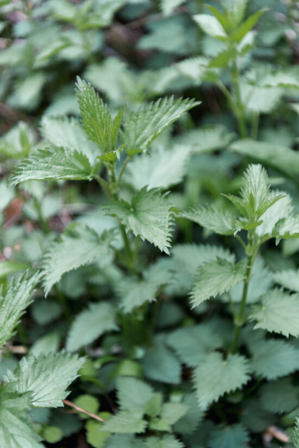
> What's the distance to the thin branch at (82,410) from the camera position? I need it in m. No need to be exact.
0.46 m.
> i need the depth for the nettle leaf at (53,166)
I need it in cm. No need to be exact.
41 cm.
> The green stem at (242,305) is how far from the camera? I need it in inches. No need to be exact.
17 in.
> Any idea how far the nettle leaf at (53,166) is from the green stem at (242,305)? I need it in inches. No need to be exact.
7 in.
